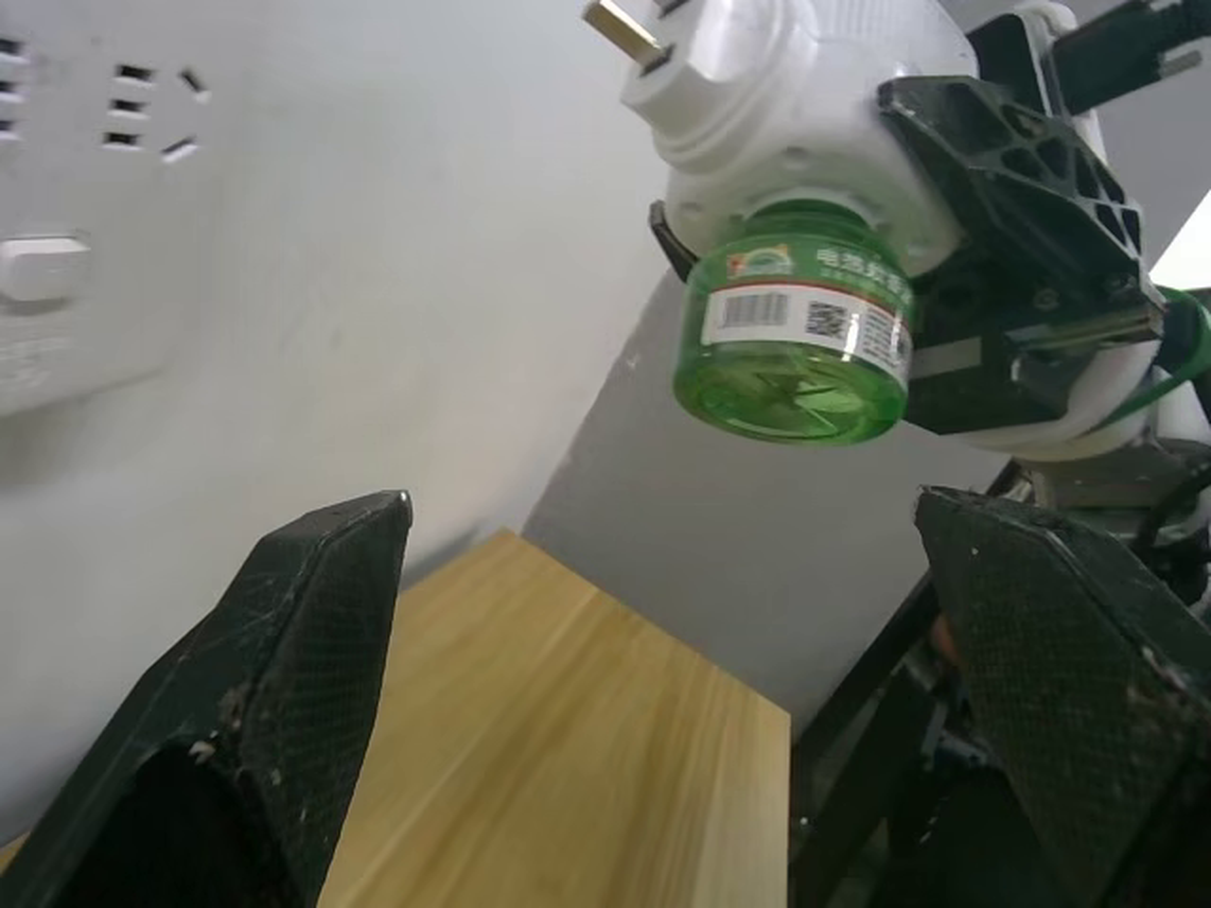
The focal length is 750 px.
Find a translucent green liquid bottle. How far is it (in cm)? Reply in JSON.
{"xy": [795, 349], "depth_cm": 11.7}
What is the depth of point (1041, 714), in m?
0.07
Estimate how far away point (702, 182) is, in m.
0.13
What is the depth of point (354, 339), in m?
0.31
